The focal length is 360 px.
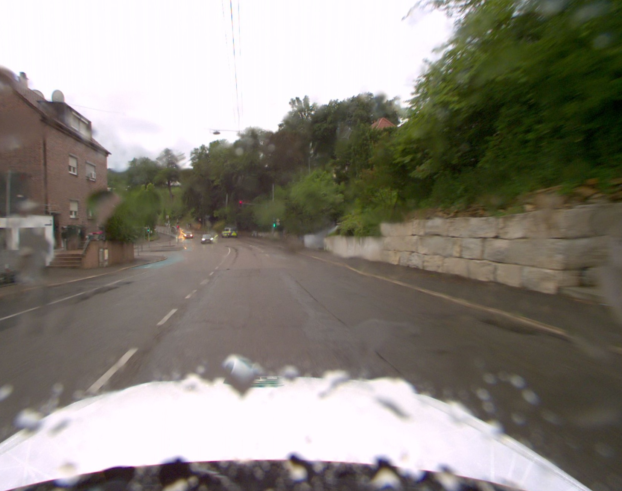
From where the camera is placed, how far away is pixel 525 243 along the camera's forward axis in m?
10.5

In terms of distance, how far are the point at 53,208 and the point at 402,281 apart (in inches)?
751

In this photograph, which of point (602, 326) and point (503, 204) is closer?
point (602, 326)

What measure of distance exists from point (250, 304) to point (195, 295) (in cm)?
225

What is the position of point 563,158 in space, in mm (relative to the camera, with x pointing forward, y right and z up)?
(10840, 6432, 2250)

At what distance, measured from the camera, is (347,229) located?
84.5 feet

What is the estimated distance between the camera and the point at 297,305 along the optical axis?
830cm

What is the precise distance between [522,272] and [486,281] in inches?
48.5

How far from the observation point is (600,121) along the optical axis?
10.7m

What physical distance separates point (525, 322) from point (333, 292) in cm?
448

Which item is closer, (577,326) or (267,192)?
(577,326)

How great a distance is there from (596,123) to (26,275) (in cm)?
1818

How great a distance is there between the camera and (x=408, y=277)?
44.1 ft

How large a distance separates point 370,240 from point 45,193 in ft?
60.9

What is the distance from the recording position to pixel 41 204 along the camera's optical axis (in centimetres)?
1732

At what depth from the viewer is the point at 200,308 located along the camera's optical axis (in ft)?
25.7

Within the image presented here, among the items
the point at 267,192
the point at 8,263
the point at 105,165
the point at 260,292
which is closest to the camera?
the point at 260,292

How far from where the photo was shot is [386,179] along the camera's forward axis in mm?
20261

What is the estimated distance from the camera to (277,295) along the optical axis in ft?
31.3

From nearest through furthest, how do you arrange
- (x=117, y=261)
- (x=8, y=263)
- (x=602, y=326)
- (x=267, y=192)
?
(x=602, y=326) < (x=8, y=263) < (x=117, y=261) < (x=267, y=192)

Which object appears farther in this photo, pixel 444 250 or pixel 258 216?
pixel 258 216

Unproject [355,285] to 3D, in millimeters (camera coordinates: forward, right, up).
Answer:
(11966, 1289, -1246)

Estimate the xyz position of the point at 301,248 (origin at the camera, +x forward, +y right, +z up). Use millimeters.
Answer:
(39327, -1380, -344)
